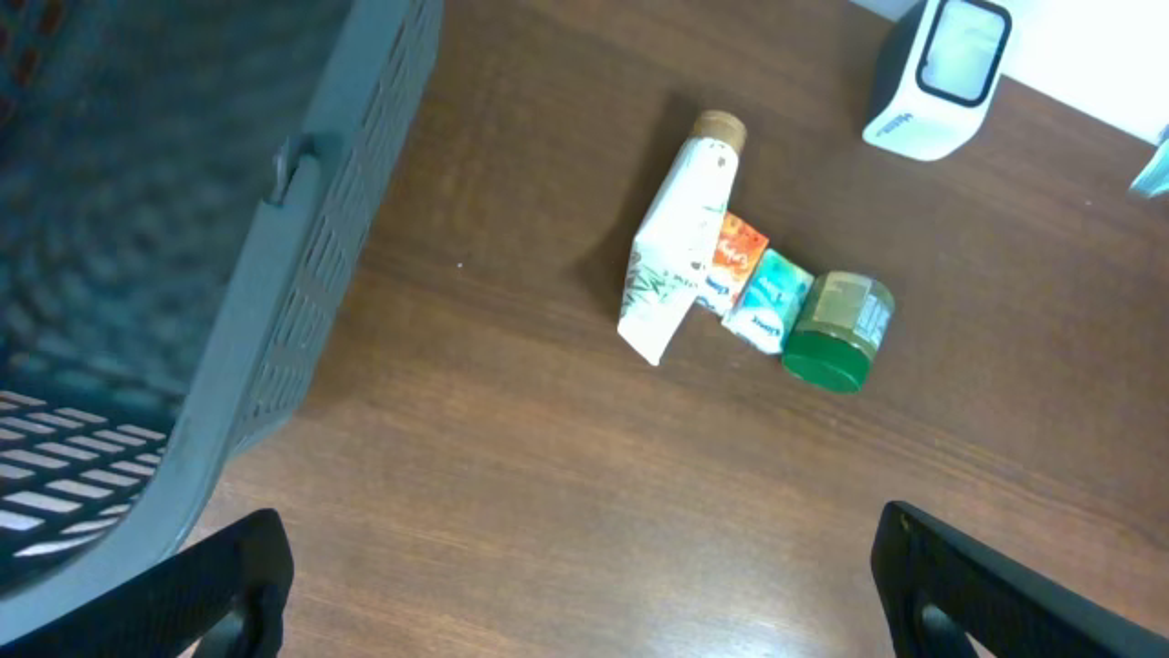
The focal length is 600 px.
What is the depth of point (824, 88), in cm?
56.5
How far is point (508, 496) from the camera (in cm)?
45.6
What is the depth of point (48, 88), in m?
0.395
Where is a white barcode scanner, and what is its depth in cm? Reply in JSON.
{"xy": [943, 48], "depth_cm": 50.6}
